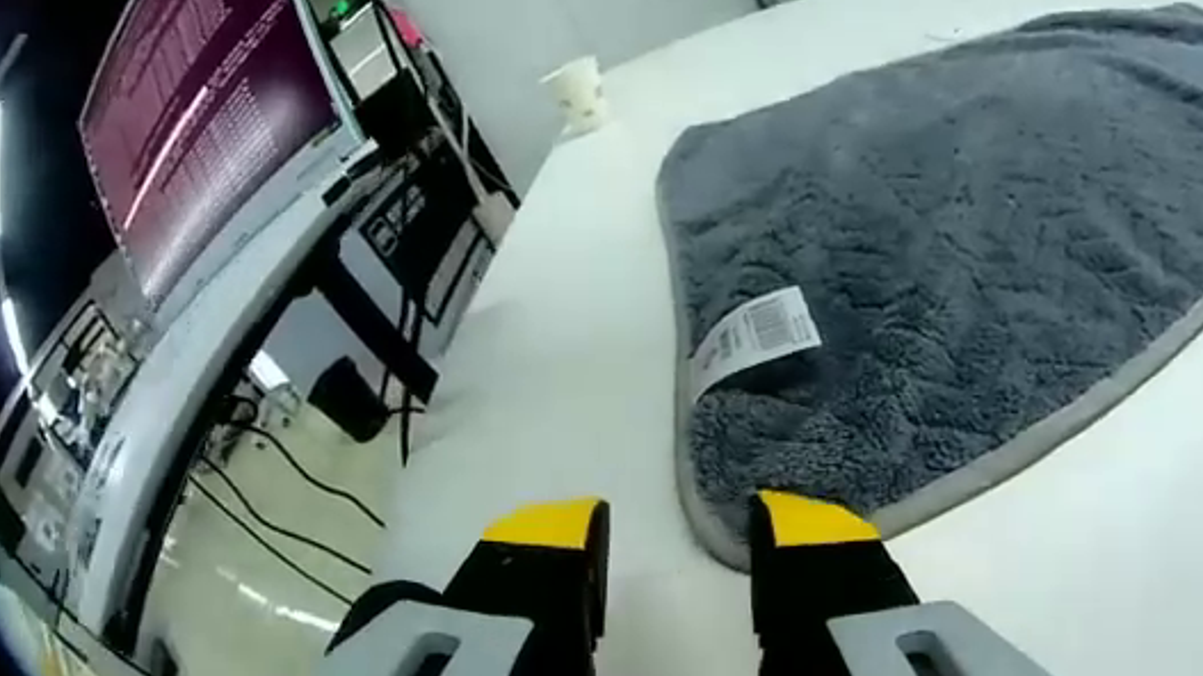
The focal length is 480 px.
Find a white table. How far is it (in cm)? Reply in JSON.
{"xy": [592, 330], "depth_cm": 24.3}
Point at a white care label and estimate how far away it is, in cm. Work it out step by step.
Location: (754, 334)
Opposite edges: (691, 366), (809, 311)
Apparent span = √((809 − 691)² + (366 − 311)²) = 130 px
Actual span ≈ 4.8 cm
Depth = focal length × actual span ÷ apparent span = 480 × 4.8 ÷ 130 = 17.7 cm
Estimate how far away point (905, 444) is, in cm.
12.2
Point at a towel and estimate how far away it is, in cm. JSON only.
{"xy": [1003, 227], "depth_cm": 16.3}
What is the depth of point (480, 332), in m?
0.29
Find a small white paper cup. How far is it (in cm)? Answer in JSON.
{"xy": [578, 92], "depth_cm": 53.7}
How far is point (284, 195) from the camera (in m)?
0.20
